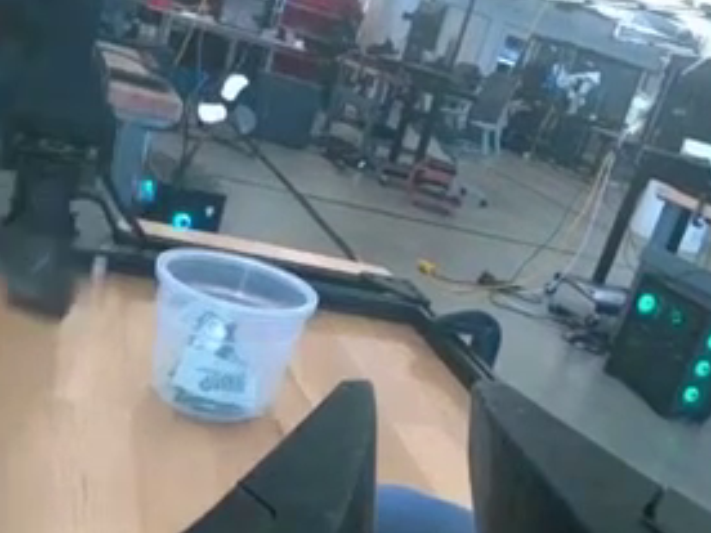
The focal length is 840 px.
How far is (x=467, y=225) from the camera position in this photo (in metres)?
4.729

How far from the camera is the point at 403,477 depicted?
522 mm

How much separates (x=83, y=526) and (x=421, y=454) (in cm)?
24.6

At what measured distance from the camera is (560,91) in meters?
5.096

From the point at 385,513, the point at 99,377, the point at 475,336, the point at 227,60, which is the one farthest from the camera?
the point at 227,60

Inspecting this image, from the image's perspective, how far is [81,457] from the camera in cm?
44.0

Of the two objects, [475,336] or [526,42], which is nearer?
[475,336]

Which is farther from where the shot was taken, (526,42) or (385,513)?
(526,42)

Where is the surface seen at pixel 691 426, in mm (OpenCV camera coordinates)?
(1346, 641, 3323)

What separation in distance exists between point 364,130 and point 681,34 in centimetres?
194.6

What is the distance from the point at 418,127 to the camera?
16.943 feet

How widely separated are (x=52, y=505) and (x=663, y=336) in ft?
11.182

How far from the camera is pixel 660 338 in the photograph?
11.449 feet

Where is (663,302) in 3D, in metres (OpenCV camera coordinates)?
(1.300, 0.154, 3.530)

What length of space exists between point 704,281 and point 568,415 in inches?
38.63

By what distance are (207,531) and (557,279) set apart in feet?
14.470

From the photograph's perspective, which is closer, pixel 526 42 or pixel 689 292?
pixel 689 292

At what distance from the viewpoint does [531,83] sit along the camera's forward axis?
16.787 feet

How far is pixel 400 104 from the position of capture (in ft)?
16.883

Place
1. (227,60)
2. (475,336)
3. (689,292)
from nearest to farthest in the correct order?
(475,336)
(689,292)
(227,60)

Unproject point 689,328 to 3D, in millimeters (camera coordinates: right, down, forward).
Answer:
(1354, 253, 3387)

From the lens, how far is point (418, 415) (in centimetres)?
61.9

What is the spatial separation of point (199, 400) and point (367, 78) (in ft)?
15.628
